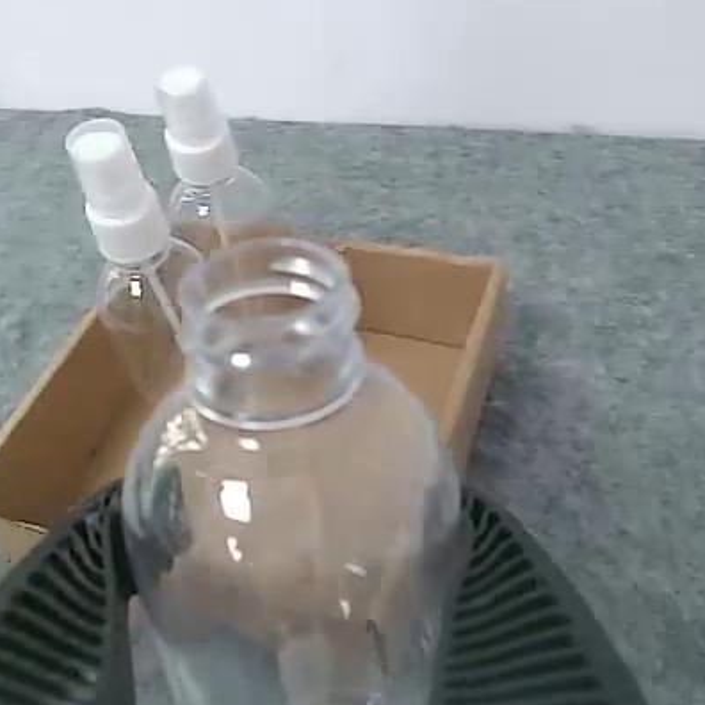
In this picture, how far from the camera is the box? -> about 0.341 meters
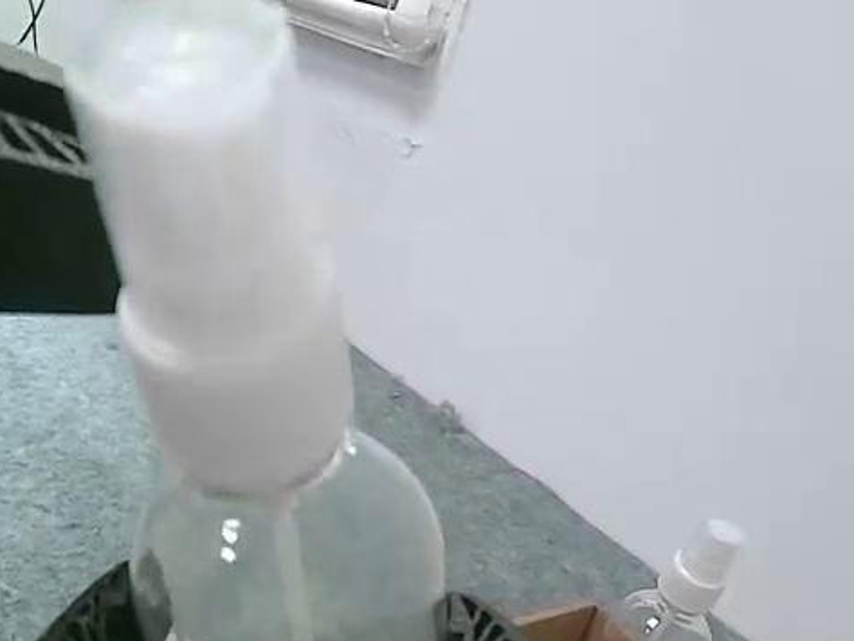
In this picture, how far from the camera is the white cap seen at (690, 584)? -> about 0.329 meters
